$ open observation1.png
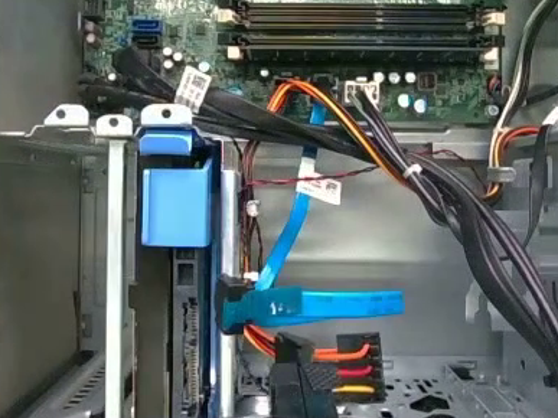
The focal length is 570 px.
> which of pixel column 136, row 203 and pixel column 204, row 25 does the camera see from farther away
Pixel column 204, row 25.
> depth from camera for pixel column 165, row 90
268 mm.
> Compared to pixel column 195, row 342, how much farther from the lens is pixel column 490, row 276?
32 mm.
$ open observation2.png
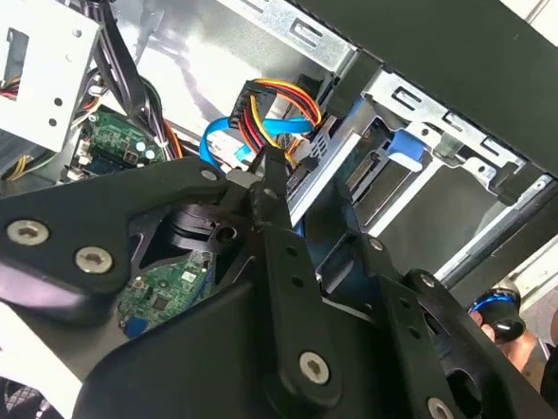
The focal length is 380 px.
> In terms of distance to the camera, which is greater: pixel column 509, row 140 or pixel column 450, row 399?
Pixel column 509, row 140.
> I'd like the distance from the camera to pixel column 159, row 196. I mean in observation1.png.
192 mm.
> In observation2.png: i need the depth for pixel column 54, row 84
148 mm.
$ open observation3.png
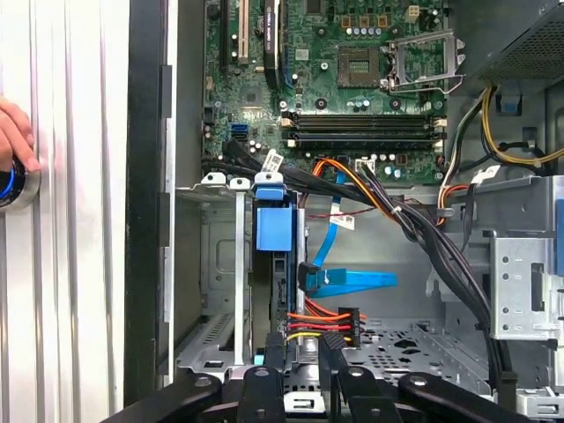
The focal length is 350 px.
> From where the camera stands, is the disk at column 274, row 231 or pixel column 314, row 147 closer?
The disk at column 274, row 231.
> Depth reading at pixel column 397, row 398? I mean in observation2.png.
70 mm.
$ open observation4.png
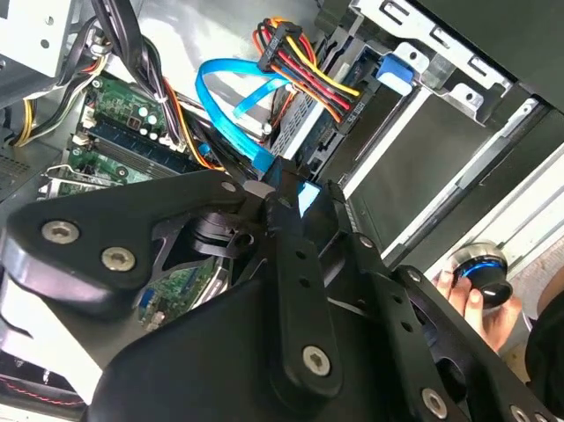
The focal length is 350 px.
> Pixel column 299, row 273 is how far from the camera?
84 mm.
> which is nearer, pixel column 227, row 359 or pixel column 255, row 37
Pixel column 227, row 359.
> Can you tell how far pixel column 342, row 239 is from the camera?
124 mm.
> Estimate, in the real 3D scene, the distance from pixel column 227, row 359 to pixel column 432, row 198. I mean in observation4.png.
160 mm.
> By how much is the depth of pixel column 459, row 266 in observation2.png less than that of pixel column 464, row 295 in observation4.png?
207 mm.
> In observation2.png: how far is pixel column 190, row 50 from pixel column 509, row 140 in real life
237 mm.
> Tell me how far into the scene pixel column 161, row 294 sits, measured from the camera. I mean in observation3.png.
204 mm.
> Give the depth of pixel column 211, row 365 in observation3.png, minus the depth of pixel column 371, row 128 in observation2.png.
47 mm.
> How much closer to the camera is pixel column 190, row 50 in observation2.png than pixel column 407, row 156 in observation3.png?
58 mm.
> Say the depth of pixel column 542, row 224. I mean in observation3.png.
213 mm.
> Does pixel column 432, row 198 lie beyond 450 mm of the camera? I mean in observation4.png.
Nope.
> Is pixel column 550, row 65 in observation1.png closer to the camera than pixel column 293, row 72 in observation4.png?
Nope.
